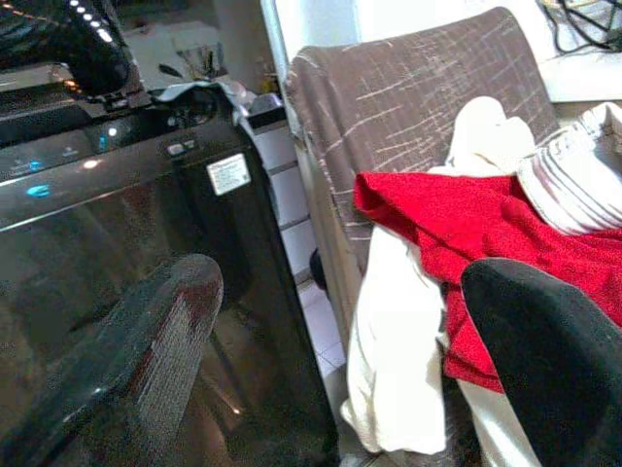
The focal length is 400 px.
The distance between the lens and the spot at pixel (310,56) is 40.7 cm.
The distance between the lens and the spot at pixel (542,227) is 31.0 cm.
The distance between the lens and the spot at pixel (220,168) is 51.2 cm.
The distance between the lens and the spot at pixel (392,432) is 36.7 cm.
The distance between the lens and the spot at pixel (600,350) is 6.1 cm.
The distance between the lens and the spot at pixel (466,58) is 47.3 cm.
